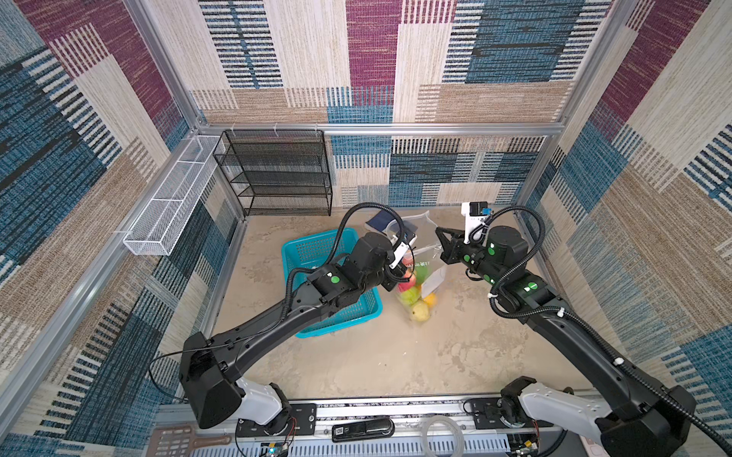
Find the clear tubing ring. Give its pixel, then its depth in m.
(425, 448), 0.710 m
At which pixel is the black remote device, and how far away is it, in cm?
(382, 427), 68.6 cm
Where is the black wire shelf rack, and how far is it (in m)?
(286, 172), 1.117 m
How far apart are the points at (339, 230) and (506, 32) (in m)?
0.697
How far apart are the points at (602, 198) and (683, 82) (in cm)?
30.3
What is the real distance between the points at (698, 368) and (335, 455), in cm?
81.0
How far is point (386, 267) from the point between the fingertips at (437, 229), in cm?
18.6
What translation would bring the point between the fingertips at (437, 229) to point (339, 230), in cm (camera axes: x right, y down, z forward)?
-23.3, 0.5, -13.3
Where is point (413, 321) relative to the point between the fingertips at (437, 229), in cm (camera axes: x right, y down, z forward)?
-3.9, 26.9, 13.3
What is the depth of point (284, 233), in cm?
116.1
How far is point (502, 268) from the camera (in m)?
0.549
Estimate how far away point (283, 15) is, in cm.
72.0
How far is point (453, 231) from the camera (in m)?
0.657
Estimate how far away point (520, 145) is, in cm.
104.6
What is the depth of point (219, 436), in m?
0.724
